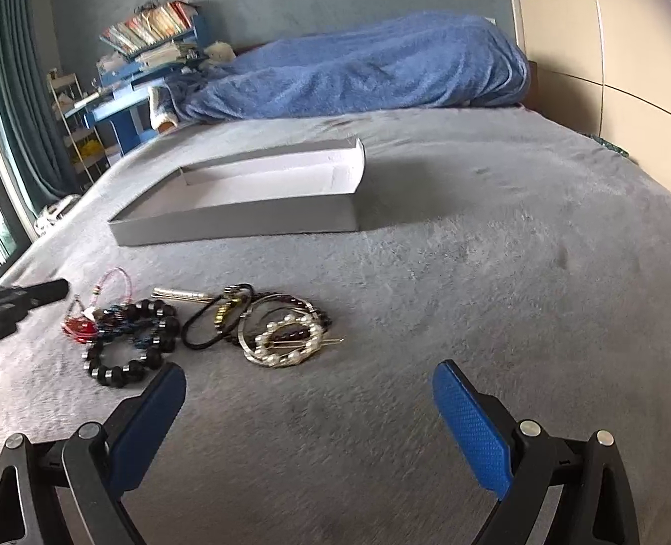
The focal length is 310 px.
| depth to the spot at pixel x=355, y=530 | 0.091 m |
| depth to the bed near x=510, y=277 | 0.202 m |
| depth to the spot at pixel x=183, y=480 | 0.108 m |
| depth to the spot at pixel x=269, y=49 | 1.062 m |
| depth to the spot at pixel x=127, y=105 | 1.204 m |
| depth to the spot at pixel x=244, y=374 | 0.163 m |
